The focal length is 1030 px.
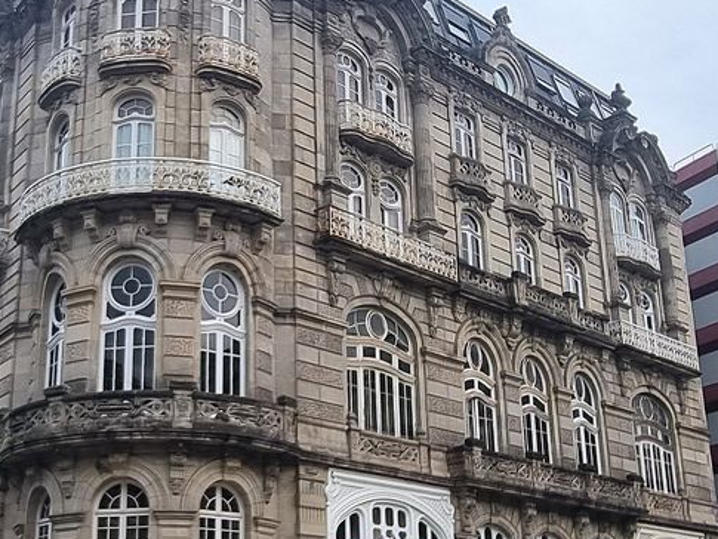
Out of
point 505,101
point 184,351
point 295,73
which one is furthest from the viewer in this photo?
point 505,101

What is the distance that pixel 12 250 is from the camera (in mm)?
26753

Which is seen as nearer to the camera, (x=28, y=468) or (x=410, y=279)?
(x=28, y=468)

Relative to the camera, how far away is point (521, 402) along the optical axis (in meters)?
30.7

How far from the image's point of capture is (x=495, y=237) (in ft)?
106

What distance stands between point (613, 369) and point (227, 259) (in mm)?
16090

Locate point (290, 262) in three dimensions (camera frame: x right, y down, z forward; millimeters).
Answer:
(-1692, -148, 25290)

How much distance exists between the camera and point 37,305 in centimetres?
2465

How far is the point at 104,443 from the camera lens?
21.2 m

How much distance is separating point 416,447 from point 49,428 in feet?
31.3

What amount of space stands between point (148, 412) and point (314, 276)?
6.05 metres

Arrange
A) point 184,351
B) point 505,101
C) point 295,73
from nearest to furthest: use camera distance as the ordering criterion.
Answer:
point 184,351 < point 295,73 < point 505,101

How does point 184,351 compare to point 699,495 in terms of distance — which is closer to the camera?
point 184,351

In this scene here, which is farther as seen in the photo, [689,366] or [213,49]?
[689,366]

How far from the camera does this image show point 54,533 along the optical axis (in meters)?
21.2

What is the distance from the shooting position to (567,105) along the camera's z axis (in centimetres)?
3817

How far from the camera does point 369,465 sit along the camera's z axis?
24983 mm

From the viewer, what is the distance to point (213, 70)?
83.5 feet

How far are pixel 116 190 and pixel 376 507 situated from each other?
9.87 meters

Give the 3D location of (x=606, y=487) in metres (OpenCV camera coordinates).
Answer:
(7.55, 6.71, 31.65)

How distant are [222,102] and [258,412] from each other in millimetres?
8065

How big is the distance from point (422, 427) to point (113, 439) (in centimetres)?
912

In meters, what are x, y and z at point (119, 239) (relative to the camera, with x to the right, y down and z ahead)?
(-5.47, -0.68, 23.32)
